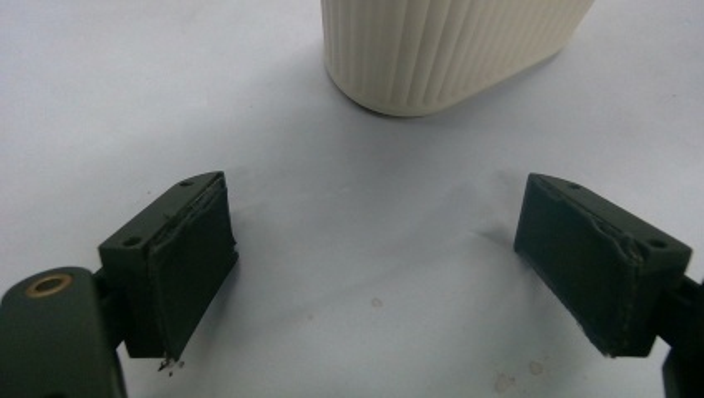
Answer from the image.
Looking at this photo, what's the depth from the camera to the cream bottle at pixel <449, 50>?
9.9 cm.

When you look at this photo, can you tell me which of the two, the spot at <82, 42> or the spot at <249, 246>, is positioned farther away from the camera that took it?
The spot at <82, 42>.

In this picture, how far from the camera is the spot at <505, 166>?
11.5 cm.

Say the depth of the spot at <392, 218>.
10.7 cm.

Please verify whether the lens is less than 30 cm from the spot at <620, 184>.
Yes.

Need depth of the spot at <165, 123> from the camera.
12.0 cm.

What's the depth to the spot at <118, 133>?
11.8 cm.

